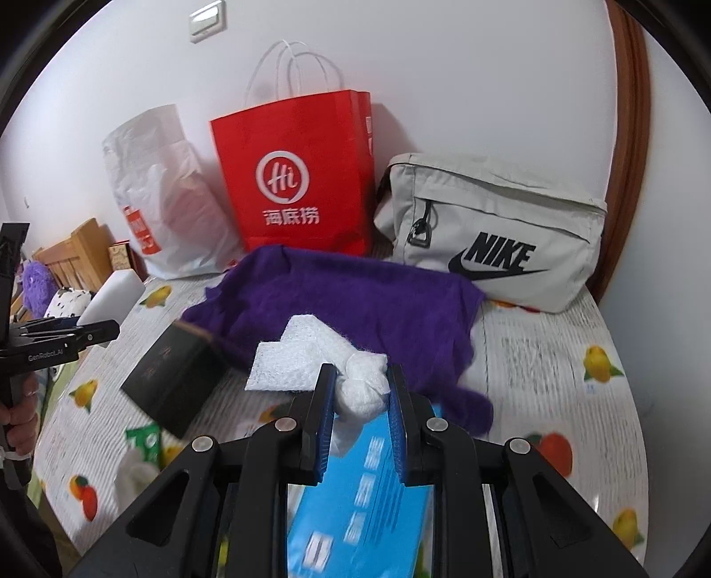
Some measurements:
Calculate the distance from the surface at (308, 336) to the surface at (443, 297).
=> Roughly 0.237 metres.
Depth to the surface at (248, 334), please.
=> Roughly 0.338 metres.
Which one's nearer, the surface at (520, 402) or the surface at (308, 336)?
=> The surface at (308, 336).
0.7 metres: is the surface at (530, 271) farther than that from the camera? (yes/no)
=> No.
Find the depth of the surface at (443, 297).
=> Roughly 0.341 metres.
